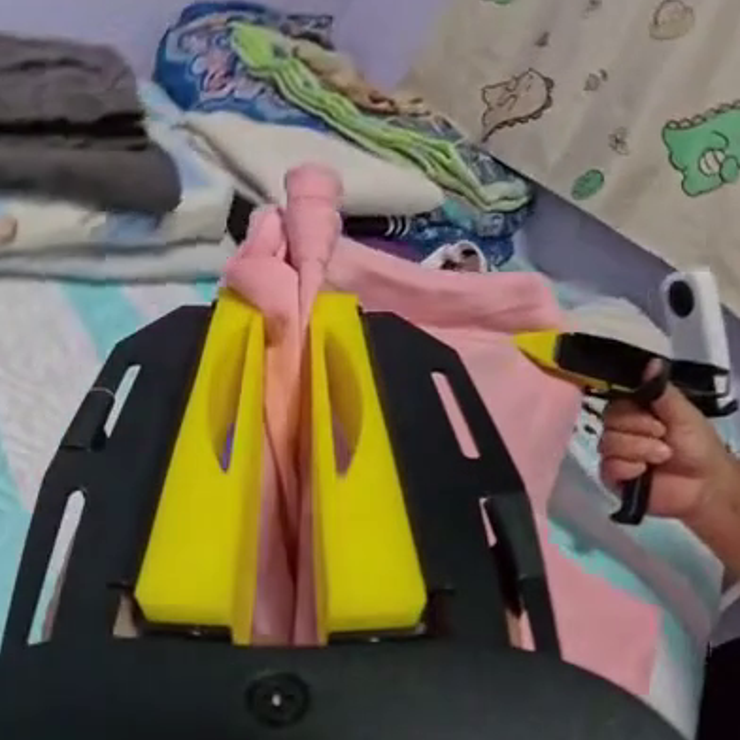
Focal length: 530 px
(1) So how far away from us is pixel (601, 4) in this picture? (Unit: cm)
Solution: 120.9 centimeters
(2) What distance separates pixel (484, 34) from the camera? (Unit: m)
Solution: 1.459 meters
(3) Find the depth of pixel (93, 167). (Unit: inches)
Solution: 18.4 inches
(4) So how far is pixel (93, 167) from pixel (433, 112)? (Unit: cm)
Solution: 133.7 centimeters
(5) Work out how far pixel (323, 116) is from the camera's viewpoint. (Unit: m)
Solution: 1.213 meters
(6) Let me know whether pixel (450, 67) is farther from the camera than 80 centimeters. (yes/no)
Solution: yes
